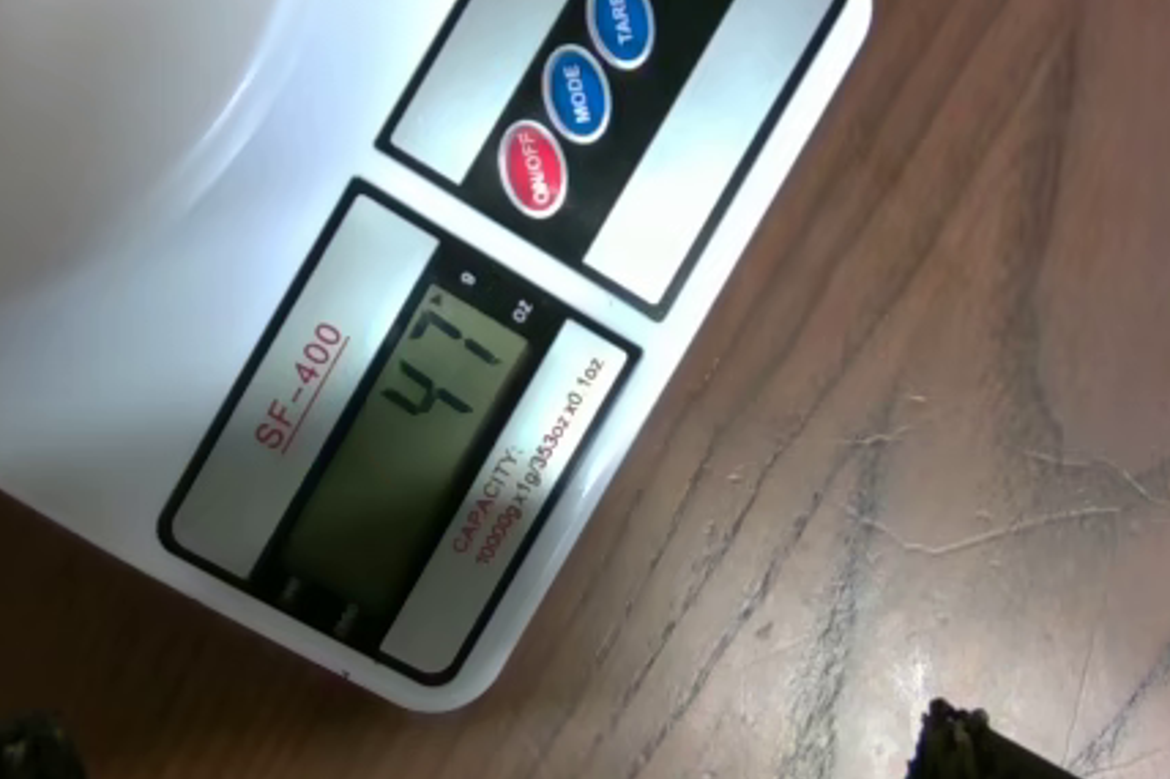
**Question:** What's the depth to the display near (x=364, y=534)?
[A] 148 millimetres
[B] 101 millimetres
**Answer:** [A] 148 millimetres

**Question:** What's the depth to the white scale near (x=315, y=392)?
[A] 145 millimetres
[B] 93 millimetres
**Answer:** [A] 145 millimetres

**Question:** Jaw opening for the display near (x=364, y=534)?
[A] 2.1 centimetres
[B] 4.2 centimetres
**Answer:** [A] 2.1 centimetres

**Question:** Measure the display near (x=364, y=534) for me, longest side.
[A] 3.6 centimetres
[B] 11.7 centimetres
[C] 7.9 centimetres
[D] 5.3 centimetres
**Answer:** [D] 5.3 centimetres

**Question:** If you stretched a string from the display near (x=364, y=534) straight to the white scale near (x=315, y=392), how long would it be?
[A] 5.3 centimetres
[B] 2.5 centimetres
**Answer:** [B] 2.5 centimetres

